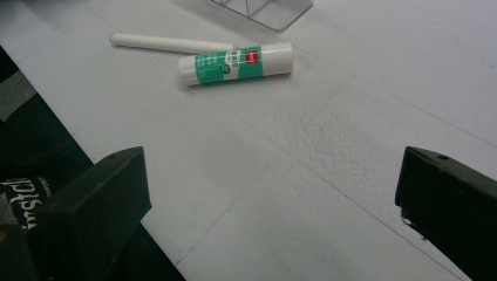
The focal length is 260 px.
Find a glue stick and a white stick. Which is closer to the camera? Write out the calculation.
Glue stick: at (264, 60), depth ≈ 20.9 cm
White stick: at (128, 40), depth ≈ 26.8 cm
Compare the depths: 20.9 < 26.8
Answer: glue stick
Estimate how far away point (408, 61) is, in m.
0.216
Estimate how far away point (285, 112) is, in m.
0.208
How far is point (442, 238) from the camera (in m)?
0.074
